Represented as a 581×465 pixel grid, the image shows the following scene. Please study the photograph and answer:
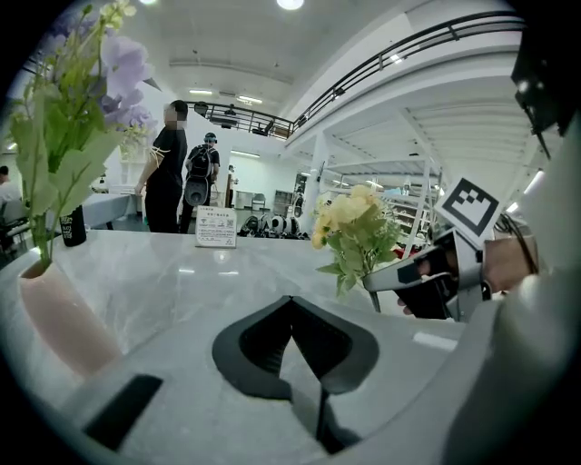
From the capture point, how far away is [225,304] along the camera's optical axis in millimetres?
192

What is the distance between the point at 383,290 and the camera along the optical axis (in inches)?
5.57

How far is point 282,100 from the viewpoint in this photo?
207.69 inches

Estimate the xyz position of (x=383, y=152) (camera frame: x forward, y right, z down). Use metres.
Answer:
(3.064, 2.553, -2.091)

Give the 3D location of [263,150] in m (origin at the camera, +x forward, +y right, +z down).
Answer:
(4.468, -0.954, -2.778)

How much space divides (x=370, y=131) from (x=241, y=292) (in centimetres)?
346.3

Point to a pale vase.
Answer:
[54, 318]

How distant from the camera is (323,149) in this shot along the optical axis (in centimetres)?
260.5

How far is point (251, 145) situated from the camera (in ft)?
14.00

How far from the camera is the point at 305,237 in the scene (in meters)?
2.61

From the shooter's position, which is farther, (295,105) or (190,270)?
(295,105)

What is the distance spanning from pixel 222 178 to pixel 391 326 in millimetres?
3588

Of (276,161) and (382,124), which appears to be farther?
(276,161)

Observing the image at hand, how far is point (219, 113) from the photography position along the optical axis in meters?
3.62

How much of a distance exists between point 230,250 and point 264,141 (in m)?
5.11

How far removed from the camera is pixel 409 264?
0.398 ft

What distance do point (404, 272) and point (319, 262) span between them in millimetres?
295

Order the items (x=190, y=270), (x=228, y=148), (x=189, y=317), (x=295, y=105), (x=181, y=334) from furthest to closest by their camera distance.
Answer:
(x=295, y=105) > (x=228, y=148) > (x=190, y=270) > (x=189, y=317) > (x=181, y=334)
